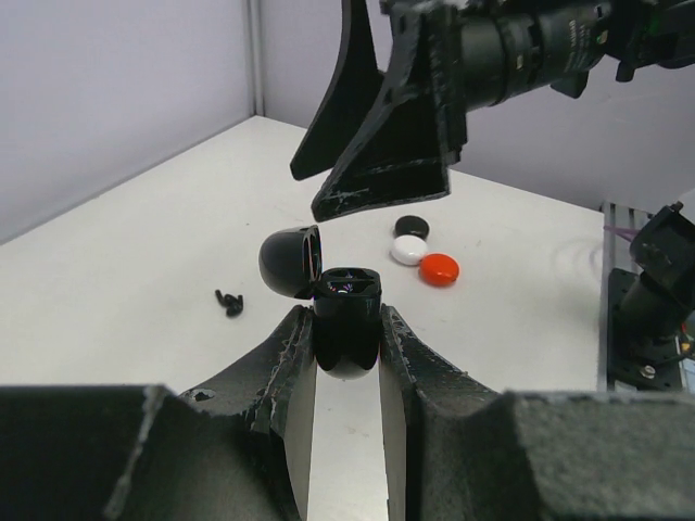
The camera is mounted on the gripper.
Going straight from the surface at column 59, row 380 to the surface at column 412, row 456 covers 44 centimeters.
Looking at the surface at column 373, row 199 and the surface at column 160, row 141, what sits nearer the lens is the surface at column 373, row 199.
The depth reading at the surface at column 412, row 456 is 6 centimeters.
